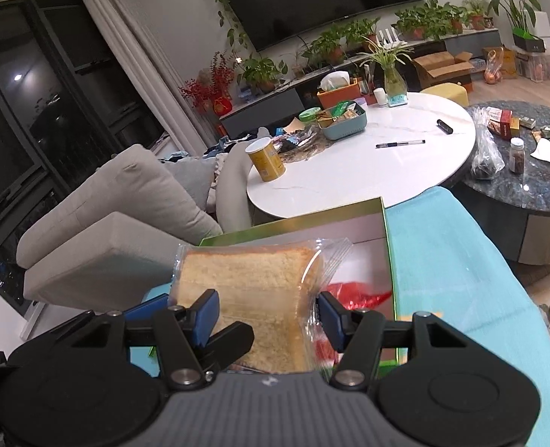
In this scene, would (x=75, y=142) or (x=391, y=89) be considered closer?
(x=391, y=89)

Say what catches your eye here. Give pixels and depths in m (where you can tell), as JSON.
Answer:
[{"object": "dark marble table", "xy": [528, 190]}, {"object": "red wrapper", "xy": [359, 299], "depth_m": 0.251}, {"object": "light blue cloth", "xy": [453, 261], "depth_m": 0.280}, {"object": "box", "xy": [383, 244]}]

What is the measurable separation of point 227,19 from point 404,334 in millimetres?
2506

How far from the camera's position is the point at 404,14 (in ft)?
5.36

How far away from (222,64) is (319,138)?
1608mm

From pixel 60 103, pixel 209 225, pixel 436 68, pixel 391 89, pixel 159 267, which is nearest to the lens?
pixel 159 267

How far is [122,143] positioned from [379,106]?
1.74 meters

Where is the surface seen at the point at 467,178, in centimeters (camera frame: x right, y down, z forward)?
(49.7, -11.8, 59.0)

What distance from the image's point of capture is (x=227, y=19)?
1845mm

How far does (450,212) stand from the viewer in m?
0.33

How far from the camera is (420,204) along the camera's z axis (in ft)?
1.24

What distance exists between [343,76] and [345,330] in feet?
3.77

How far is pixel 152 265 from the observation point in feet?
1.63

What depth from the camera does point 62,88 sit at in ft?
4.28

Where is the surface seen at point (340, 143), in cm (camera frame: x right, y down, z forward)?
(21.2, -26.0, 86.3)

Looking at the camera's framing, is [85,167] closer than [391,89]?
No

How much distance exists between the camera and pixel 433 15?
5.052ft

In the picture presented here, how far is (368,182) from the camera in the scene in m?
0.64
